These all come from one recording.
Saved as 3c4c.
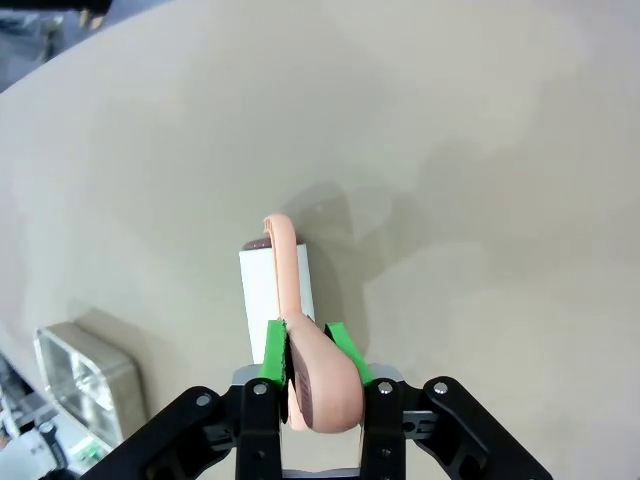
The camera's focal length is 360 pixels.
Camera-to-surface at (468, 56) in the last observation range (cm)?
The surface at (468, 56) in the last observation has a depth from the camera of 18.9cm.
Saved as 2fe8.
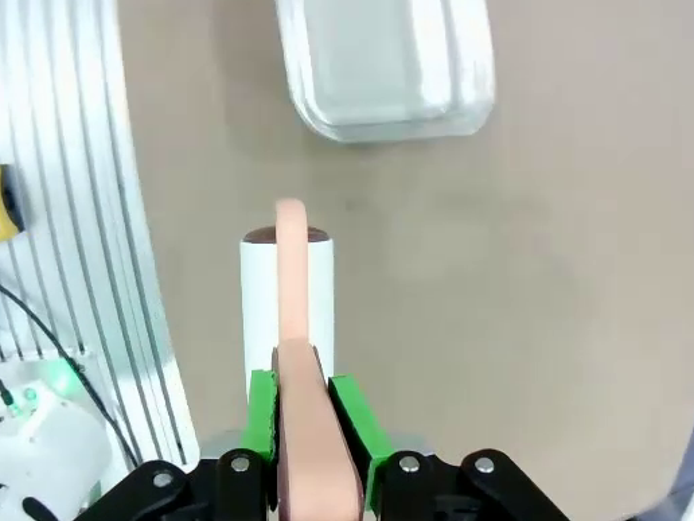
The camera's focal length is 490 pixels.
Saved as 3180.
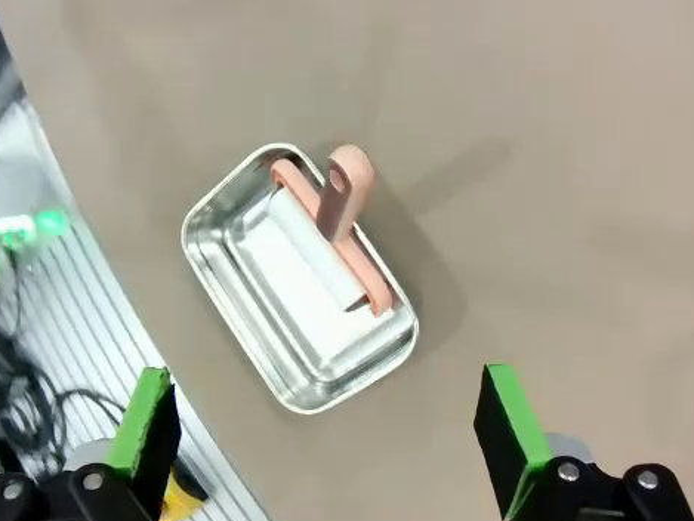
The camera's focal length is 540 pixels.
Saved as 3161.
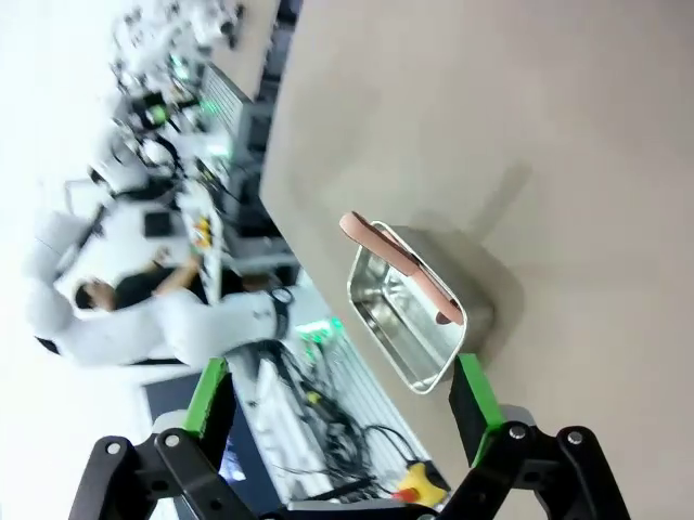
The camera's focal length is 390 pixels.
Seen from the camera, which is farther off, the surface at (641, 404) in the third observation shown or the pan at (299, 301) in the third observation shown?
Comparing the pan at (299, 301) in the third observation shown and the surface at (641, 404) in the third observation shown, the more distant object is the pan at (299, 301) in the third observation shown.
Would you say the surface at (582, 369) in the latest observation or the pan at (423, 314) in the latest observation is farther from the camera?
Of the pair the surface at (582, 369) in the latest observation and the pan at (423, 314) in the latest observation, the one farther out is the pan at (423, 314) in the latest observation.
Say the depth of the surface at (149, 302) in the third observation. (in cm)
The distance between the lens and the surface at (149, 302) in the third observation is 49.3cm.
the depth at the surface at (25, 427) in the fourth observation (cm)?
The surface at (25, 427) in the fourth observation sits 220.4cm from the camera.
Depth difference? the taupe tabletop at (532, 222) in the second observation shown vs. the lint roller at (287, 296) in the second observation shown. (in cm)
Behind the lint roller at (287, 296) in the second observation shown, at a greater camera distance, sits the taupe tabletop at (532, 222) in the second observation shown, by 21.5cm.
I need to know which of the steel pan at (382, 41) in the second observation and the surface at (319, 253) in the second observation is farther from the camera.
Ranking the steel pan at (382, 41) in the second observation and the surface at (319, 253) in the second observation by depth, the farther comes out as the steel pan at (382, 41) in the second observation.
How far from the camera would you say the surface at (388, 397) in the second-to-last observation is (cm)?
The camera is separated from the surface at (388, 397) in the second-to-last observation by 42.7cm.
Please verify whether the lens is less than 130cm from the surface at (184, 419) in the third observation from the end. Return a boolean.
true
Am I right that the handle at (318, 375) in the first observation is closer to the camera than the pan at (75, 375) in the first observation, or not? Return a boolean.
true
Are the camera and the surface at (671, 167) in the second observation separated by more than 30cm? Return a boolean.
true
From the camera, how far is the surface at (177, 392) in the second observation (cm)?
The distance from the camera to the surface at (177, 392) in the second observation is 52.6cm.
